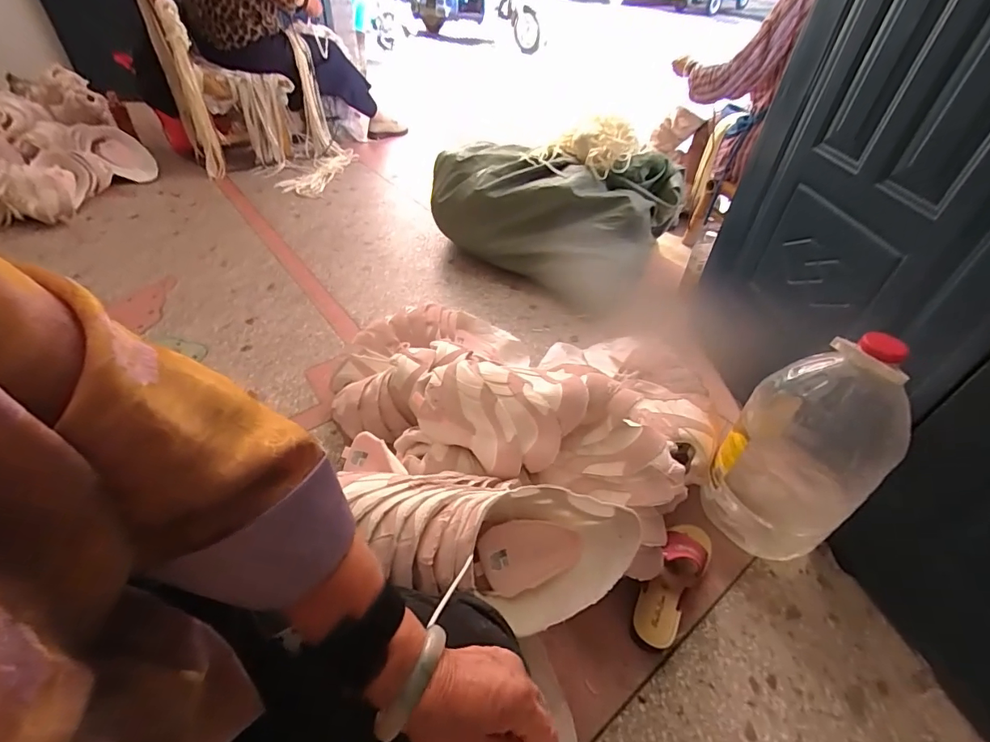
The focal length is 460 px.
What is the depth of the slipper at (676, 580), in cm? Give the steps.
Edge pixels: (697, 526), (645, 647)
True span across the line of sight ~ 21.0 cm
Span in pixels = sqrt((697 - 645)**2 + (647 - 526)**2) = 132 px
Depth = focal length * true span / span in pixels = 460 * 21.0 / 132 = 73.2 cm
